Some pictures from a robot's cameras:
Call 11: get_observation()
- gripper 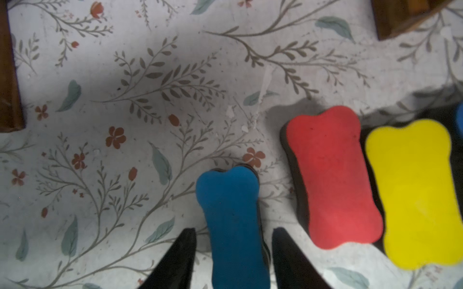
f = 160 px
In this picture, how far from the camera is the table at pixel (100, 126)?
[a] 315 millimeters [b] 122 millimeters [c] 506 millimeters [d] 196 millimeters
[b] 122 millimeters
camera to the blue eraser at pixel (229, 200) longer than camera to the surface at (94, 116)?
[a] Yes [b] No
[b] No
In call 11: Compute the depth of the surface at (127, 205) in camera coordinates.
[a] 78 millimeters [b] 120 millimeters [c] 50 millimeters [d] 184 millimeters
[b] 120 millimeters
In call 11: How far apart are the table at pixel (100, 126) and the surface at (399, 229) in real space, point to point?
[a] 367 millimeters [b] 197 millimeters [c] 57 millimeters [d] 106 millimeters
[b] 197 millimeters
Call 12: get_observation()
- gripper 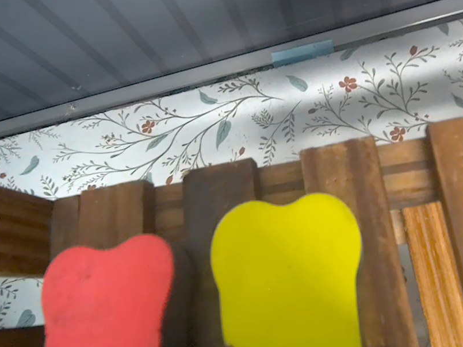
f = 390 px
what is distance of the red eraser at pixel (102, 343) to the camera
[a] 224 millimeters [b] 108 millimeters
[b] 108 millimeters
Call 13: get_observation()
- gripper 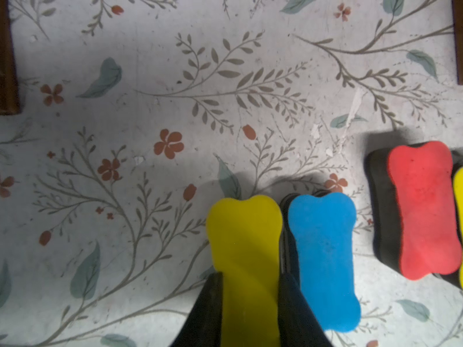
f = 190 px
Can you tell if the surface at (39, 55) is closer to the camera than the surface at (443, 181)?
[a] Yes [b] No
[b] No
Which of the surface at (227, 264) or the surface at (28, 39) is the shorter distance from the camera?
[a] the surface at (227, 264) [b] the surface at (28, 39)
[a] the surface at (227, 264)
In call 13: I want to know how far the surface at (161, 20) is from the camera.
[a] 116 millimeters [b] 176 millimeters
[a] 116 millimeters
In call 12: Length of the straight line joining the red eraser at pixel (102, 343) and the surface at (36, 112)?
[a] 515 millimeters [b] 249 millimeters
[a] 515 millimeters
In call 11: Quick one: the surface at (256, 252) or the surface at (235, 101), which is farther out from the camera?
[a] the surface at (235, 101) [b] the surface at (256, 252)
[a] the surface at (235, 101)
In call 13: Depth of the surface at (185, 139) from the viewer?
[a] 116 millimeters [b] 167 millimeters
[a] 116 millimeters
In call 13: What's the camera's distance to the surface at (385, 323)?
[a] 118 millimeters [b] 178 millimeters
[a] 118 millimeters
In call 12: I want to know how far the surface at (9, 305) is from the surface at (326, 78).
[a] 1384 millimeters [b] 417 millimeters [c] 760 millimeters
[b] 417 millimeters
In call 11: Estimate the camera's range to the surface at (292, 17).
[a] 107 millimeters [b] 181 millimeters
[a] 107 millimeters
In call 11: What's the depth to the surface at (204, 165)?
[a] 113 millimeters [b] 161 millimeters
[a] 113 millimeters
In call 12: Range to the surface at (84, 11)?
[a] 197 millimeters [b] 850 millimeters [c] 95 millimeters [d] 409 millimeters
[d] 409 millimeters
